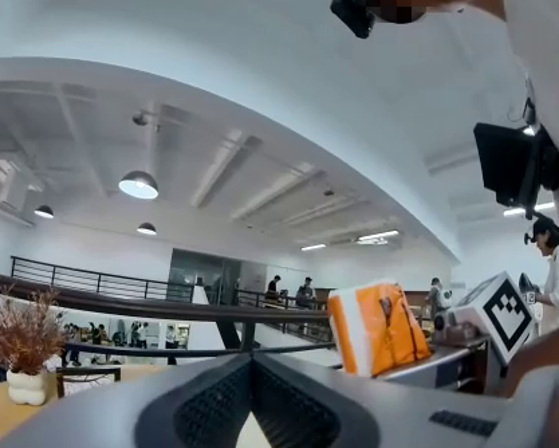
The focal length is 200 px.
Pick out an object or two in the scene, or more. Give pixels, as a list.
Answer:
- packet (384, 329)

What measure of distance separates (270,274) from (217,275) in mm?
1749

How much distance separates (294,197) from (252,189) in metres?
0.988

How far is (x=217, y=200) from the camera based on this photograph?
5288mm

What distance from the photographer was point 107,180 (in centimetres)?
389.6

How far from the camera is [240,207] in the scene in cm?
556.2

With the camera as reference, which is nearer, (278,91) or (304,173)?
(278,91)

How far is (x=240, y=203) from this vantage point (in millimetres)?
5378

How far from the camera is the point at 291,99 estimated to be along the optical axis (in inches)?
56.84

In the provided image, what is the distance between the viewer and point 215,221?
234.31 inches

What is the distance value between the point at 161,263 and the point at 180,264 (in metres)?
0.530

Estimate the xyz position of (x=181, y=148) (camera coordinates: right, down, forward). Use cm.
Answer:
(-171.4, -142.4, 336.9)

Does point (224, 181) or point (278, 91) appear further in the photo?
point (224, 181)

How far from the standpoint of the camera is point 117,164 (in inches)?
136.63

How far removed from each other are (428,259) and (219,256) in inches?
229.22

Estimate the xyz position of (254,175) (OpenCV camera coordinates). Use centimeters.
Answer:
(-51.7, -103.6, 424.9)

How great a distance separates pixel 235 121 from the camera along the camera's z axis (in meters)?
1.226
